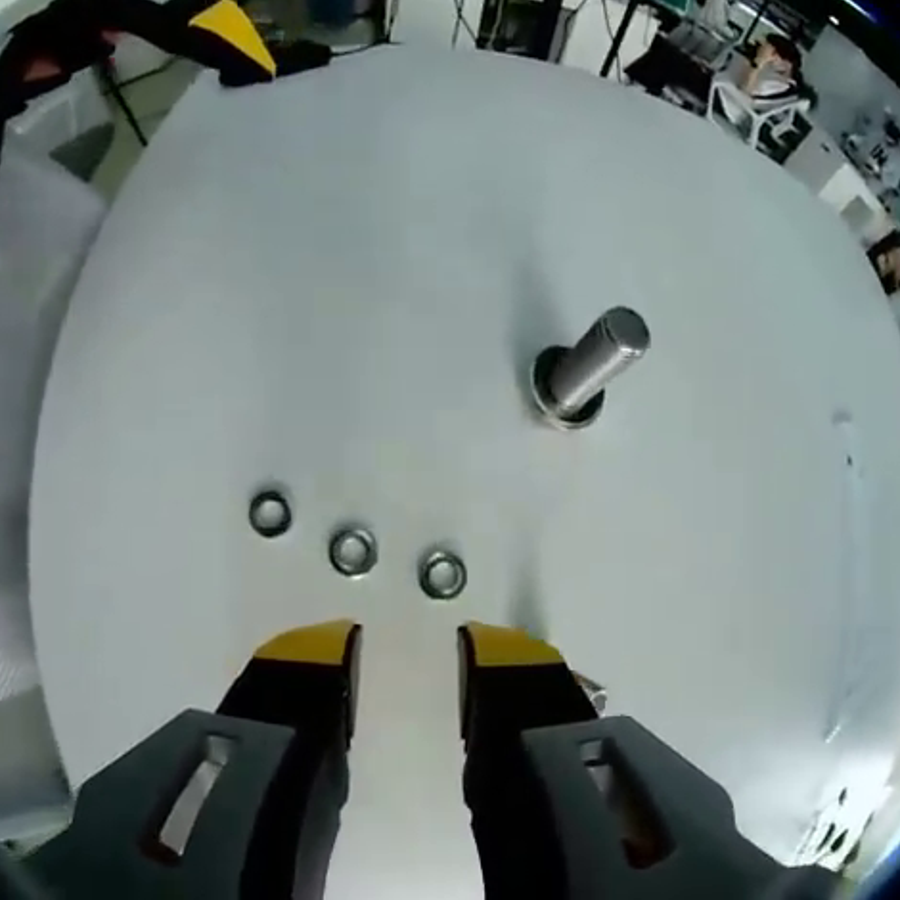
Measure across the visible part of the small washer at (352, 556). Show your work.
Actual size ~ 2.0 cm
Opposite edges: (352, 527), (352, 577)
Apparent size = 577 - 527 = 50 px
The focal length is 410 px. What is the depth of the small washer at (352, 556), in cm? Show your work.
Depth = focal length * actual size / apparent size = 410 * 2.0 / 50 = 16.4 cm
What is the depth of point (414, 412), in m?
0.174
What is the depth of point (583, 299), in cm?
19.2
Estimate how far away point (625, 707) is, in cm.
14.1
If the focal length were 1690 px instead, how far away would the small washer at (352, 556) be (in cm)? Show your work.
Depth = focal length * actual size / apparent size = 1690 * 2.0 / 50 = 67.6 cm
